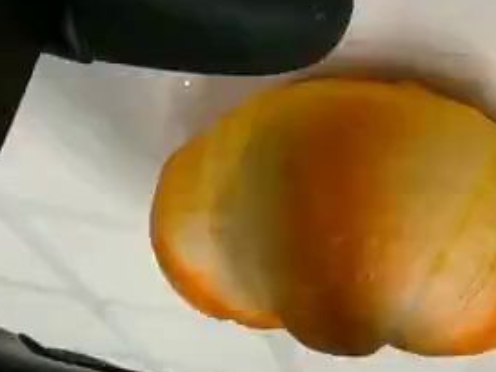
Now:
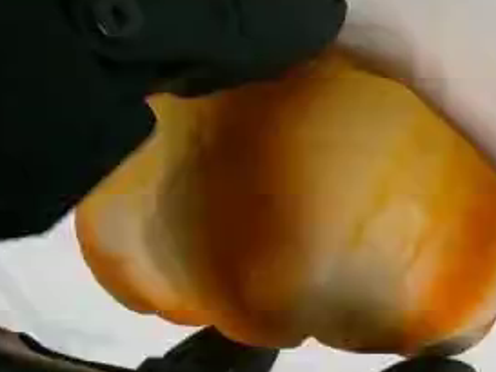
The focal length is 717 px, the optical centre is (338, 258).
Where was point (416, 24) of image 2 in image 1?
[493, 51]
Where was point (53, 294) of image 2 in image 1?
[106, 271]
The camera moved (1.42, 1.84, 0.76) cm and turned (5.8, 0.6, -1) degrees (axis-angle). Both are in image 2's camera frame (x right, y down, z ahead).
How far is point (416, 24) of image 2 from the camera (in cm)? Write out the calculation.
In image 1: (493, 51)
Lens distortion: small
With the camera's turn undone = (493, 51) rotated by (-5.8, -0.6, 1) degrees = (485, 131)
Disparity in y = 131 − 24 = 107 px
Pixels from centre = 131 − 258 = -127 px
Depth = (focal length × move down − pixels from centre × move ahead) / disparity = (717 × 1.84 − (-127) × 0.76) / 107 = (1319.28 − (-96.52)) / 107 = 1415.8 / 107 = 13.2 cm
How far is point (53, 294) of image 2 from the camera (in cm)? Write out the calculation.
In image 1: (106, 271)
Lens distortion: small
With the camera's turn undone = (106, 271) rotated by (-5.8, -0.6, 1) degrees = (95, 340)
Disparity in y = 340 − 294 = 46 px
Pixels from centre = 340 − 258 = 82 px
Depth = (focal length × move down − pixels from centre × move ahead) / disparity = (717 × 1.84 − 82 × 0.76) / 46 = (1319.28 − 62.32) / 46 = 1256.96 / 46 = 27.3 cm
